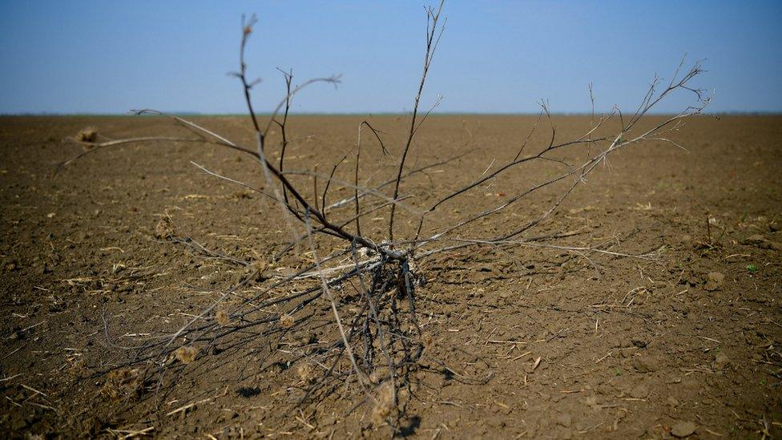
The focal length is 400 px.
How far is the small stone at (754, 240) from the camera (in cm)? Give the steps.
Opposite edges: (741, 241), (771, 246)
True span: about 25.2 cm
Span in the image = sqrt((771 - 741)^2 + (246 - 241)^2) = 30 px
Depth = focal length * true span / span in the image = 400 * 25.2 / 30 = 336.0 cm
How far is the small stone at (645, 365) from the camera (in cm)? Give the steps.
Opposite edges: (633, 362), (661, 363)
True span: about 15.2 cm
Span in the image = sqrt((661 - 633)^2 + (363 - 362)^2) = 28 px
Depth = focal length * true span / span in the image = 400 * 15.2 / 28 = 217.1 cm
